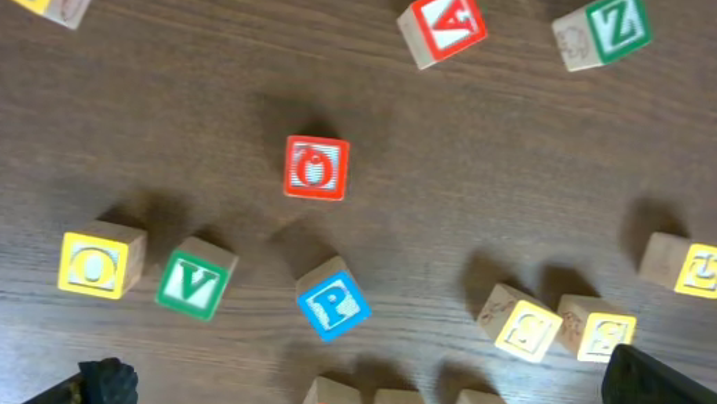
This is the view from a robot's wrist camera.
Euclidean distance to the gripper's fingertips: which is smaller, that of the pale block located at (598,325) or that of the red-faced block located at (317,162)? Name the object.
red-faced block
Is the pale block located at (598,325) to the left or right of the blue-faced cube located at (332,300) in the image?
right
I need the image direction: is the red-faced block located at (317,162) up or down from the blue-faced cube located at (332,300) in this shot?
up
